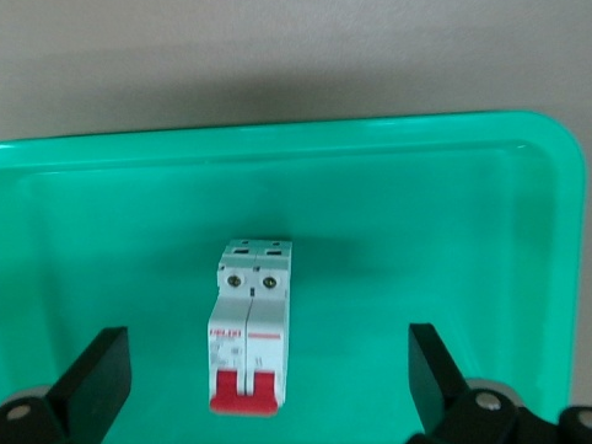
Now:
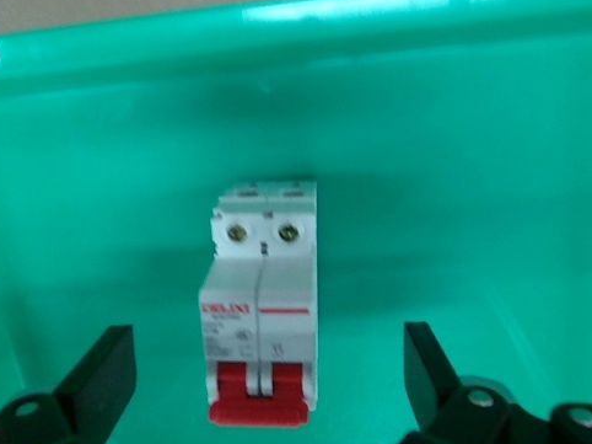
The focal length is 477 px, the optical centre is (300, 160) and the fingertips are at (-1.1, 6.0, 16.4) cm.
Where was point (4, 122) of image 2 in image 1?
[63, 187]
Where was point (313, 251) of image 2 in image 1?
[286, 295]
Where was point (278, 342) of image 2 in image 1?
[259, 357]
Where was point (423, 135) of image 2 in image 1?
[369, 213]
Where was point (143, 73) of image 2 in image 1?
[169, 162]
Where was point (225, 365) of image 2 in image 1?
[222, 372]
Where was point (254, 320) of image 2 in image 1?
[244, 341]
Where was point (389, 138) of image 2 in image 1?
[345, 214]
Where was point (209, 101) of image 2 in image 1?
[217, 182]
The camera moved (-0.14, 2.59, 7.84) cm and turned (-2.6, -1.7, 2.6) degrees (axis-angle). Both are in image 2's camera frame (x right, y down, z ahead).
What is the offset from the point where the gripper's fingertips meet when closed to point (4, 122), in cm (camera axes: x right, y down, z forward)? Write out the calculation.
In image 1: (63, 187)
Lens distortion: small
With the camera's turn undone = (63, 187) rotated by (2.6, 1.7, -2.6) degrees = (82, 175)
Disparity in x = 82 - 4 = 78 px
Pixels from centre = 82 - 300 = -218 px
Depth = (focal length * move right - pixels from centre * move ahead) / disparity = (477 * (-0.14) - (-218) * 7.84) / 78 = (-66.78 - (-1709.12)) / 78 = 1642.34 / 78 = 21.1 cm
Right of the camera: about -13.3 cm
Down from the camera: about -1.7 cm
Offset = (right, down, depth) - fingertips = (-13.3, -1.7, 21.1) - (-1.1, 6.0, 16.4) = (-12.2, -7.7, 4.7) cm
If I closed now, would that point be between the fingertips? no
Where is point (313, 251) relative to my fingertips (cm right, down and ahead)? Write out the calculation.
In image 1: (286, 295)
Lens distortion: small
With the camera's turn undone = (286, 295) rotated by (2.6, 1.7, -2.6) degrees = (306, 272)
Disparity in y = 272 - 251 = 21 px
Pixels from centre = 272 - 160 = 112 px
Depth = (focal length * move down - pixels from centre * move ahead) / disparity = (477 * 2.59 - 112 * 7.84) / 21 = (1235.43 - 878.08) / 21 = 357.35 / 21 = 17.0 cm
Right of the camera = (x - centre x) * depth / focal length = (313 - 300) * 17.0 / 477 = 0.5 cm
Down from the camera = (y - centre y) * depth / focal length = (251 - 160) * 17.0 / 477 = 3.2 cm
Offset = (right, down, depth) - fingertips = (0.5, 3.2, 17.0) - (-1.1, 6.0, 16.4) = (1.6, -2.8, 0.6) cm
If I closed now, would that point be between the fingertips? no
